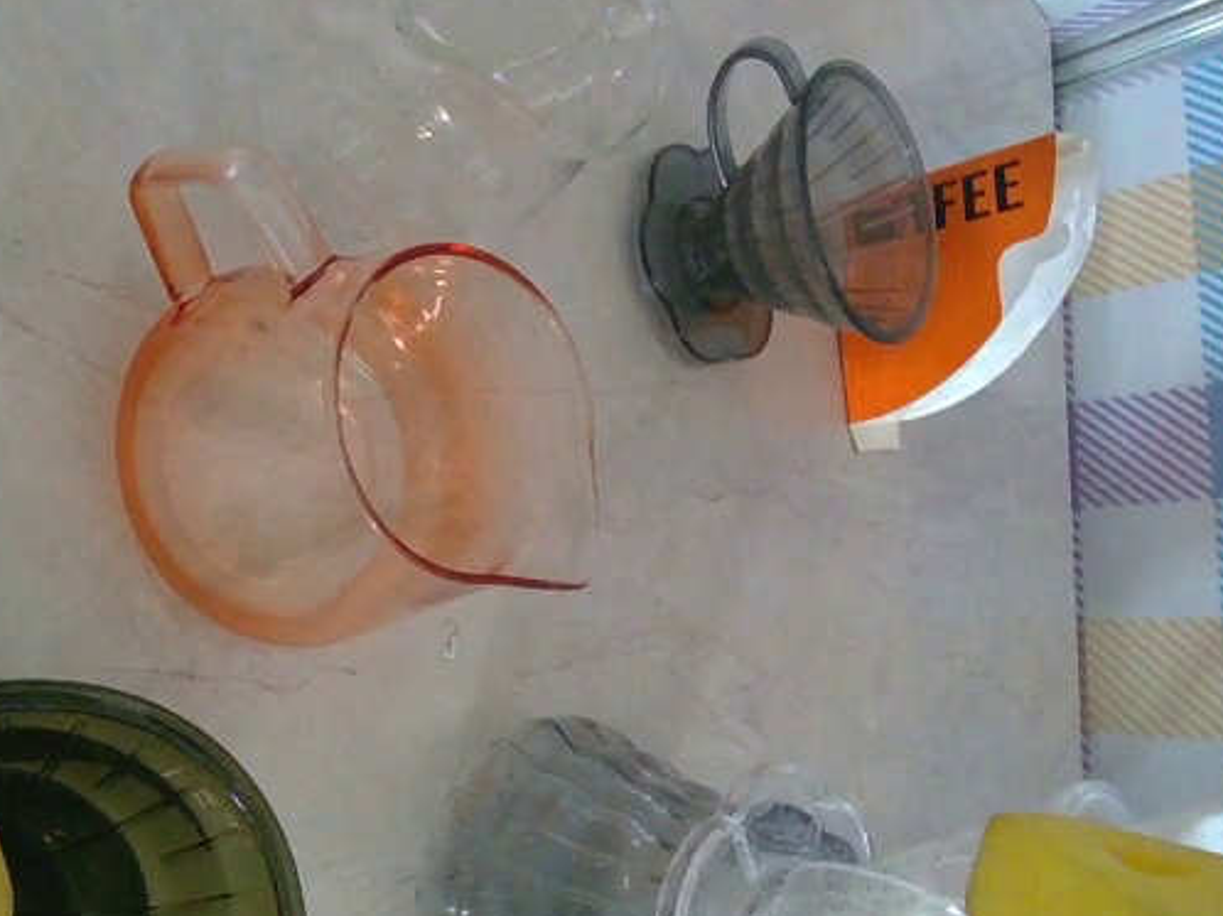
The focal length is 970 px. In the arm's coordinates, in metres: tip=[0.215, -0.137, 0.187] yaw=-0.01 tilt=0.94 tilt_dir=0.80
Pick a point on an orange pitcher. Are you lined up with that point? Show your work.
Orange pitcher: at (364, 386)
Spot straight below the gripper: (98, 783)
Error right in the picture ≈ 0.104 m
Error up in the picture ≈ 0.104 m
Picture right, in the arm's axes = (cos(yaw), sin(yaw)) = (cos(-0.01), sin(-0.01)) = (1.000, -0.010)
Picture up, in the arm's axes = (-sin(yaw), cos(yaw)) = (0.010, 1.000)
Move = error right × picture right + error up × picture up = 0.104 × (1.000, -0.010) + 0.104 × (0.010, 1.000) = (0.105, 0.103) m
New position = tip + move = (0.215, -0.137) + (0.105, 0.103) = (0.320, -0.034) m
Length of the move = √(0.105² + 0.103²) = 0.147 m
Lined up (within 0.02 m)? 0.147 ≥ 0.02, so no
